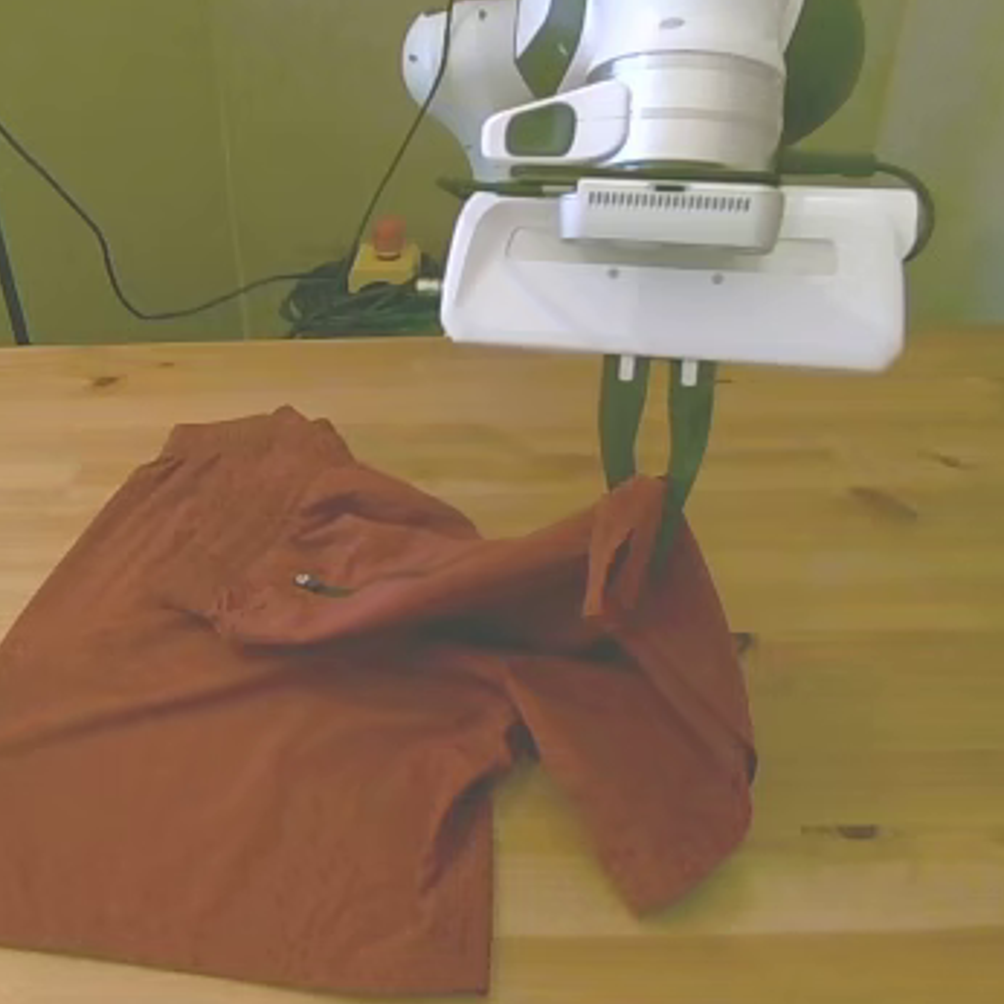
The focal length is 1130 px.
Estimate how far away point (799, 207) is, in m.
0.48
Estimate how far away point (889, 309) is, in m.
0.47
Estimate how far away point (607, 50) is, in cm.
49.2
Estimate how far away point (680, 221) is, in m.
0.49
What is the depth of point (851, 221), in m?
0.47
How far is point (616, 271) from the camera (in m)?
0.50
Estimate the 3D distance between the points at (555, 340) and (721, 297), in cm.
7.3
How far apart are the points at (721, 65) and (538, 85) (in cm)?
12.7
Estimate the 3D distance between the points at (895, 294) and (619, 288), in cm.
11.2
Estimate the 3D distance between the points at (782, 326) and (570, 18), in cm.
17.6
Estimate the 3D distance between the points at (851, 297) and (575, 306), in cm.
11.4
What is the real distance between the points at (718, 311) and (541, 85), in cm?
16.4
